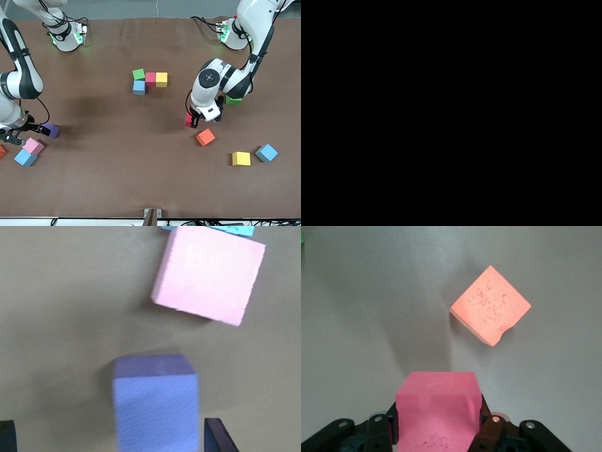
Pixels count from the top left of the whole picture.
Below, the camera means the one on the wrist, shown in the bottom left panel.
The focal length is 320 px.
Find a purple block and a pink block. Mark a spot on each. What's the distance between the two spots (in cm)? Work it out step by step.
Purple block: at (156, 415), depth ≈ 23.1 cm
Pink block: at (209, 272), depth ≈ 22.3 cm
Difference across the image ≈ 10.9 cm
Depth difference = 23.1 − 22.3 = 0.8 cm
Straight-line distance = √(difference across the image² + depth difference²) = √(10.9² + 0.8²) = 10.9 cm
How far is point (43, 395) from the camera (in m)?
0.29
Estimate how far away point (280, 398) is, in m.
0.29
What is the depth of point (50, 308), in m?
0.28
